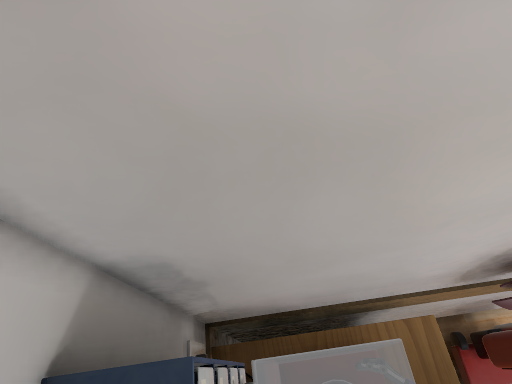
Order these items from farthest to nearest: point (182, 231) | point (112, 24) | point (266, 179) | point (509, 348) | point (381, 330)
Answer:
point (509, 348) → point (381, 330) → point (182, 231) → point (266, 179) → point (112, 24)

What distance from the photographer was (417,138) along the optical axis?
24.6 centimetres

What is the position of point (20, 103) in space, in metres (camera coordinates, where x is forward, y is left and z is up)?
(0.172, 0.127, 0.048)

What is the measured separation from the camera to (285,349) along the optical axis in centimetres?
85.2

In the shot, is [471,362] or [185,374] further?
[471,362]

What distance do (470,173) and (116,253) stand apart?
0.385m

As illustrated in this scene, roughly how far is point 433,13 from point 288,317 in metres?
0.871

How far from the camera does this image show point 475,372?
4.783ft

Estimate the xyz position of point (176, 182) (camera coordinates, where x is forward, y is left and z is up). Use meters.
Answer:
(0.258, 0.064, 0.008)

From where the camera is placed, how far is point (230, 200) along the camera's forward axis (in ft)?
0.967

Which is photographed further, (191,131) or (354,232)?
(354,232)

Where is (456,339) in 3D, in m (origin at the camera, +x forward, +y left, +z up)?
(1.531, -0.961, -0.707)

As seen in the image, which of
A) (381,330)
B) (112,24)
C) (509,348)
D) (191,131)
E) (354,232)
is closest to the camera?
(112,24)

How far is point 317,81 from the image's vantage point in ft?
0.606

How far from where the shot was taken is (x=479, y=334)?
1.445 meters

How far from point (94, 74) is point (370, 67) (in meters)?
0.148

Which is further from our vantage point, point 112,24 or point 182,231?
point 182,231

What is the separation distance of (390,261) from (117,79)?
1.731 feet

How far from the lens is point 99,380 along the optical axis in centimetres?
28.3

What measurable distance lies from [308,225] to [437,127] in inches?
6.88

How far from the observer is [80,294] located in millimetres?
365

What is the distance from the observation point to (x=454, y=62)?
18.5cm

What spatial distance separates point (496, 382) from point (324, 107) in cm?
184.9
